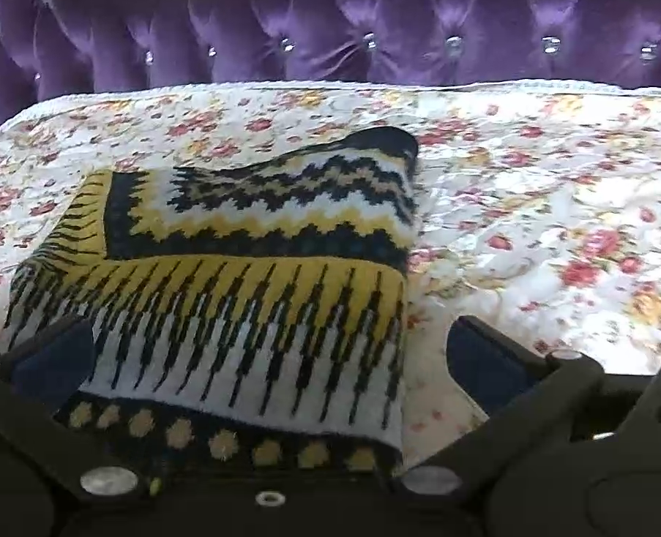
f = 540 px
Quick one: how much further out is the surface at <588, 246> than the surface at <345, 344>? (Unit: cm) Estimated 7.8cm.
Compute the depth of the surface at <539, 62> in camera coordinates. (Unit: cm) Roughly 46.0cm.
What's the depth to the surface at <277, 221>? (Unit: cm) Somewhere near 26.0cm.
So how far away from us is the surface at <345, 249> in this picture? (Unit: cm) About 23.5cm.
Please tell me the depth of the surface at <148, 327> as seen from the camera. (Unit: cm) 21.9cm.
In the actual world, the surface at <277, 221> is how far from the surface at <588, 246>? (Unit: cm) That's roughly 17.3cm.
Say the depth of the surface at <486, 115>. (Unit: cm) It's about 44.7cm away.
